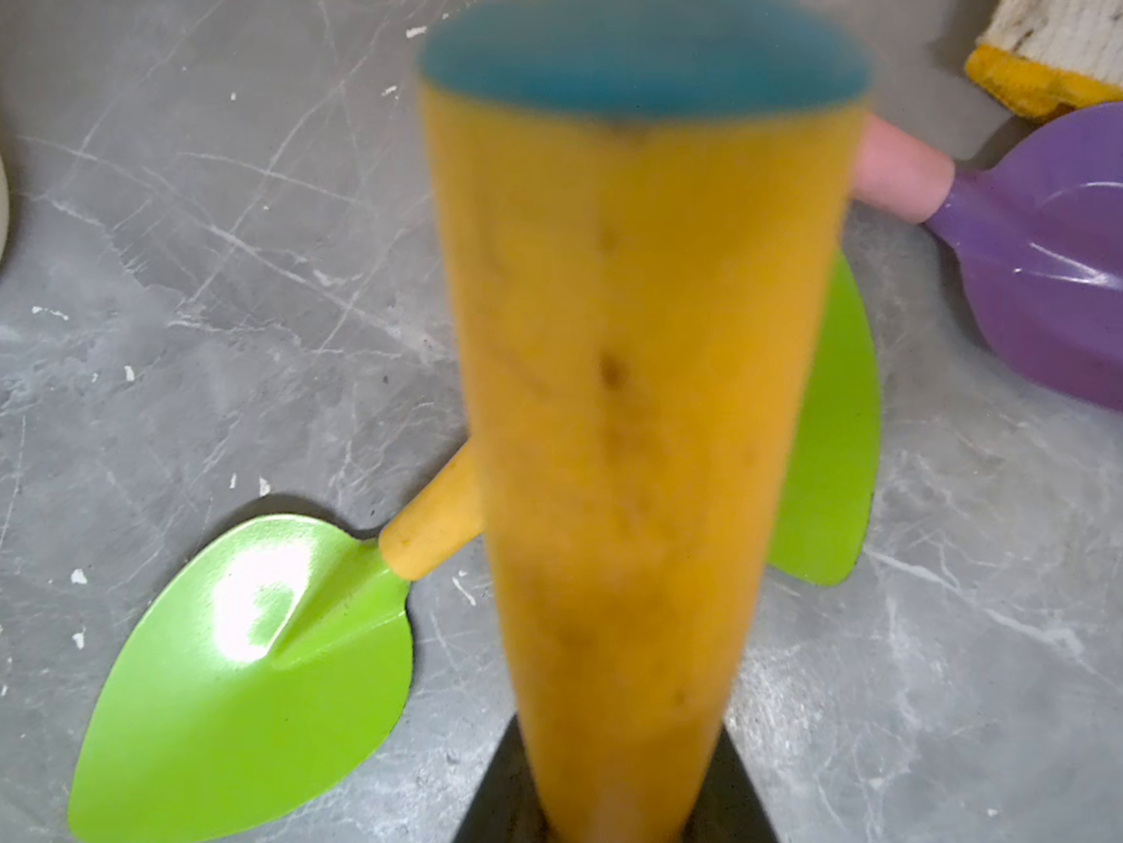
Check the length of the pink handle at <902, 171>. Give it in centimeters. 2.4
